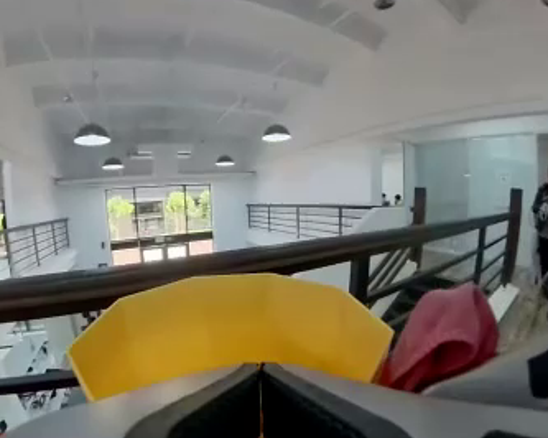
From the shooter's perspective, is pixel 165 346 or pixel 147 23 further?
pixel 147 23

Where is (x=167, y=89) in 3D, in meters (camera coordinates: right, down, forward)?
(-1.793, -2.258, 3.844)

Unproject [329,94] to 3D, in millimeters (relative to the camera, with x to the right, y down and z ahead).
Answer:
(1031, -2282, 4329)

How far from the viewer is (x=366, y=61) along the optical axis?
11.835ft

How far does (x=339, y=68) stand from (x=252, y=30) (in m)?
1.719

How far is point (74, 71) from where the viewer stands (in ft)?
8.850

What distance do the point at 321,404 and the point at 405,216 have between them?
150.37 inches

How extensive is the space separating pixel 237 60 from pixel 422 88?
2771 millimetres

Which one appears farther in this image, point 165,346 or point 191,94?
point 191,94

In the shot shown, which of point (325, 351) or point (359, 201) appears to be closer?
point (325, 351)

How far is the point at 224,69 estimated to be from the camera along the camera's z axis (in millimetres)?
3683

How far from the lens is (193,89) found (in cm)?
404.0

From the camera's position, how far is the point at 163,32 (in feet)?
8.859

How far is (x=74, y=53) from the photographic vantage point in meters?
2.420

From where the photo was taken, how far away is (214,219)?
640.5 centimetres

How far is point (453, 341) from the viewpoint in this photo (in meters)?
0.097

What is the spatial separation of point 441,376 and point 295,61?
455.6 cm
